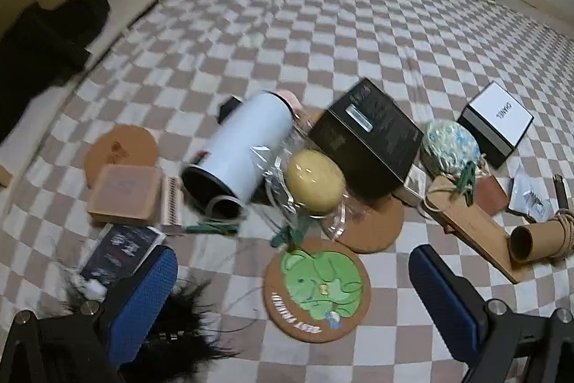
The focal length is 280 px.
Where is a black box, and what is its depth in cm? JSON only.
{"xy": [362, 132], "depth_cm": 25.1}
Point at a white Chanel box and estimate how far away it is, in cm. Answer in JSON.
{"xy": [496, 120], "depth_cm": 30.5}
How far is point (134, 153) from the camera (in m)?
0.284
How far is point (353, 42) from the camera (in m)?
0.453
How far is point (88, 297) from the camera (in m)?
0.181
